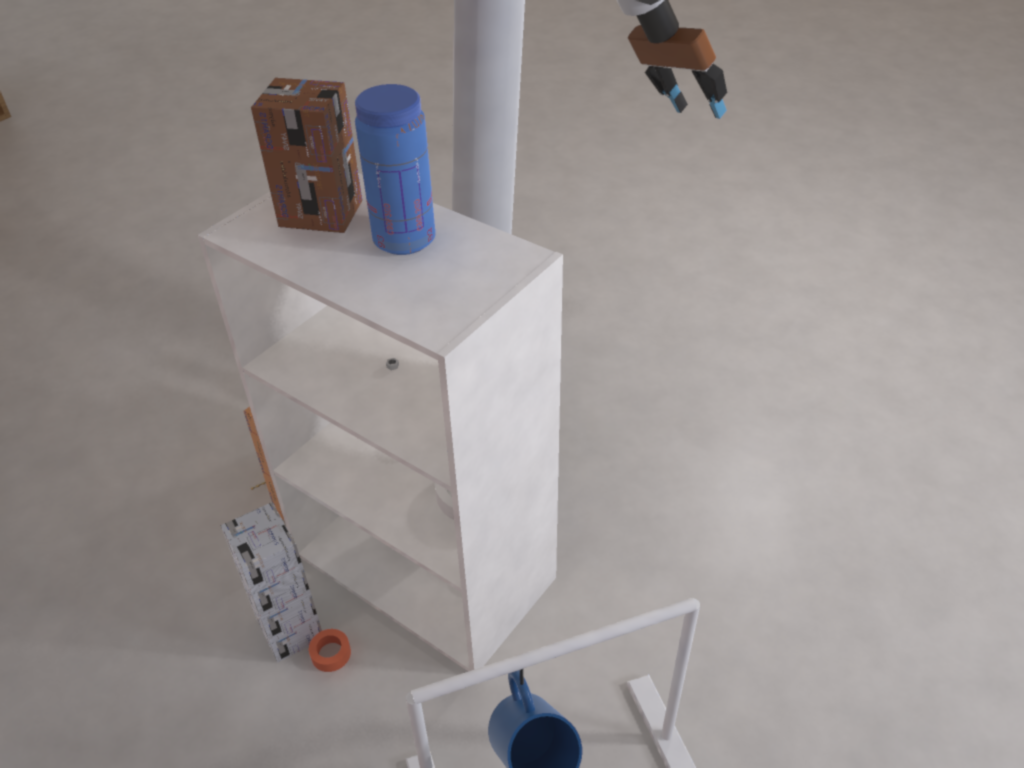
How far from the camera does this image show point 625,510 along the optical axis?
136.3 centimetres

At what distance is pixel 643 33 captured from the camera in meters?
1.431

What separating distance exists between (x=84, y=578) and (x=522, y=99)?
153.7 cm

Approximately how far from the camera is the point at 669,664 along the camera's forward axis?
1182mm

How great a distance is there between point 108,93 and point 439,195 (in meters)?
1.015

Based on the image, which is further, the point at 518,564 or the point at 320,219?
the point at 518,564

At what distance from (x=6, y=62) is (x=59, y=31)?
0.213 m

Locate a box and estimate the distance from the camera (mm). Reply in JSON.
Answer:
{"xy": [308, 153], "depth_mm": 881}

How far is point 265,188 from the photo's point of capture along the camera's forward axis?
6.652ft

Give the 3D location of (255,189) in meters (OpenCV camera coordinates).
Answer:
(-0.560, -0.425, 2.025)

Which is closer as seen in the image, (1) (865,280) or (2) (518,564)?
(2) (518,564)

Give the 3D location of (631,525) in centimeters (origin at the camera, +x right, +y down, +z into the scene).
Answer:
(17.3, 20.5, 134.3)

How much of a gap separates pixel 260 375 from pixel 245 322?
6.2 cm

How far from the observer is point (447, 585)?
1.266 metres

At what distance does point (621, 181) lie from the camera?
201.8cm

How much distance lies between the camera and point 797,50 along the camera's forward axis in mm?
2473

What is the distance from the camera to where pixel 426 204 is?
882mm

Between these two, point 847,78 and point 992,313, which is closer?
point 992,313
